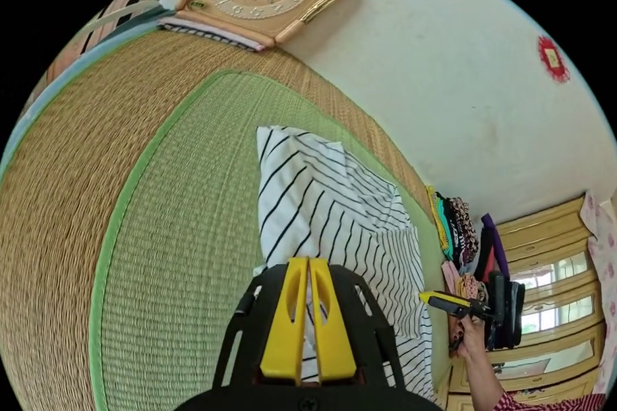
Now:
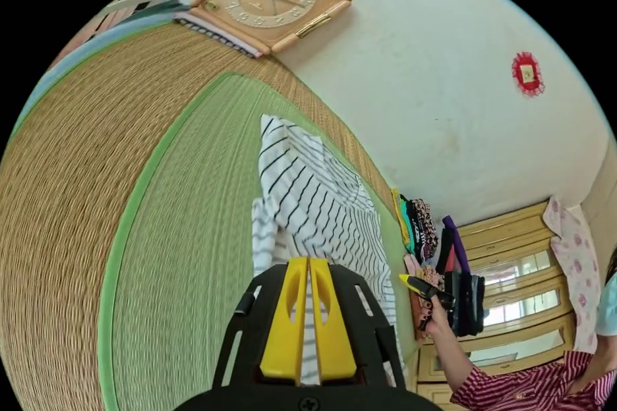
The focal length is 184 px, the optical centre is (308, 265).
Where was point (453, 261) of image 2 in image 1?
[493, 265]
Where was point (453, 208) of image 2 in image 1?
[493, 203]
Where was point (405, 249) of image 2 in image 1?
[442, 256]
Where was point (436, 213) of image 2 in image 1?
[475, 211]
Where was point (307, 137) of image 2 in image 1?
[324, 145]
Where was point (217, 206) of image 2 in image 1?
[201, 278]
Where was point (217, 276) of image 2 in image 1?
[210, 367]
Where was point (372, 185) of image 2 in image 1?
[406, 185]
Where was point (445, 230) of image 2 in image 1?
[485, 231]
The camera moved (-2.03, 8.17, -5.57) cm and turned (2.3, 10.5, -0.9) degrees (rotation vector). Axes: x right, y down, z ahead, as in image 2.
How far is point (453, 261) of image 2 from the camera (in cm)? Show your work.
Same point in image 1: (493, 265)
Lens distortion: too large to triangulate
Depth: about 111.0 cm
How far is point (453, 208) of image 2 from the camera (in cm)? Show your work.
Same point in image 1: (493, 203)
Lens distortion: too large to triangulate
Depth: about 114.7 cm
